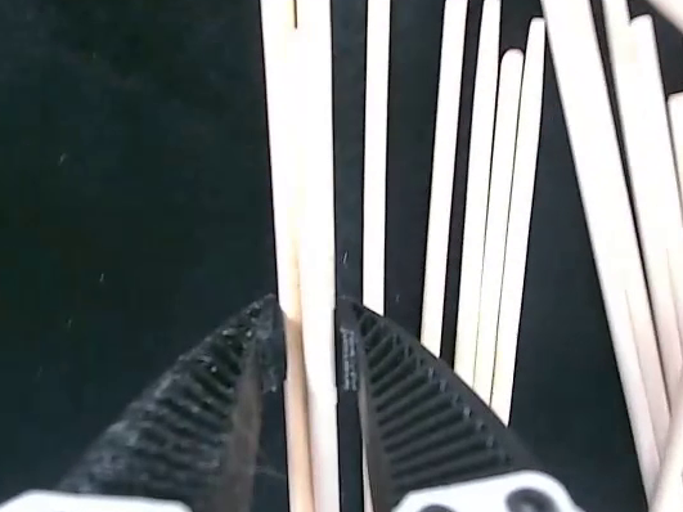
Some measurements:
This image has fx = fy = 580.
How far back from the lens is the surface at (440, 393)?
104 millimetres
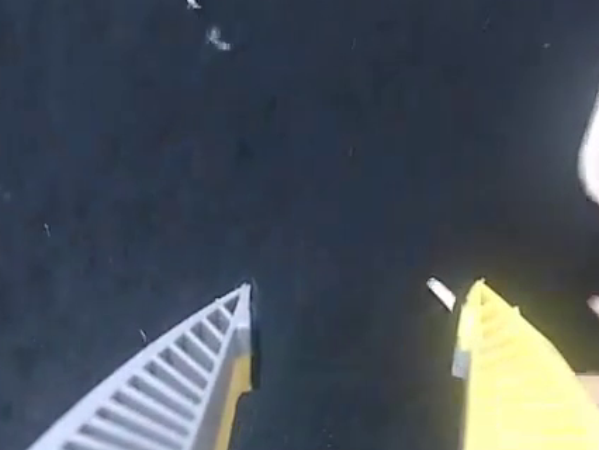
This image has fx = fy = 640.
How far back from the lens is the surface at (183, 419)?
96 millimetres
